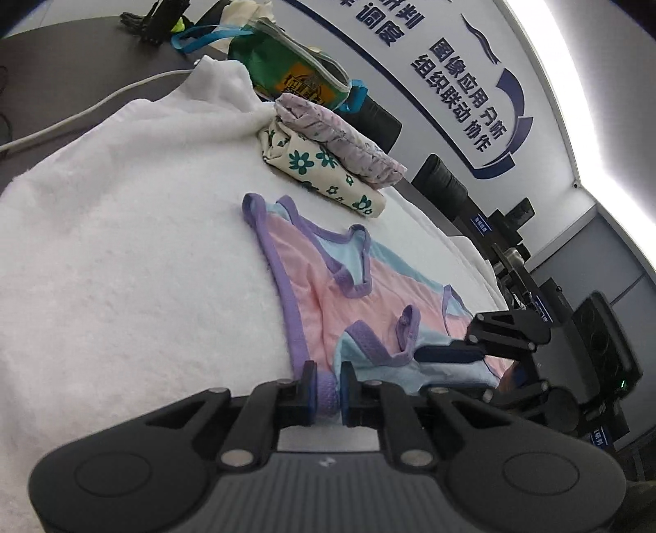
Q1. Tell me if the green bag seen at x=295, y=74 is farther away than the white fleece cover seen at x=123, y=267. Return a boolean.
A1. true

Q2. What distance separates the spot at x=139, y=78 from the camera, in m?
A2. around 0.265 metres

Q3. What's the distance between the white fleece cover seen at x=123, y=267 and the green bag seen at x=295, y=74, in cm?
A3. around 61.6 centimetres

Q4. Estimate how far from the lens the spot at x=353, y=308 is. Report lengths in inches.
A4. around 9.9 inches

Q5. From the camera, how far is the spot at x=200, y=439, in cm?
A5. around 6.4 centimetres

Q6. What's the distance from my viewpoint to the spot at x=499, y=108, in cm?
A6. around 244.6 centimetres

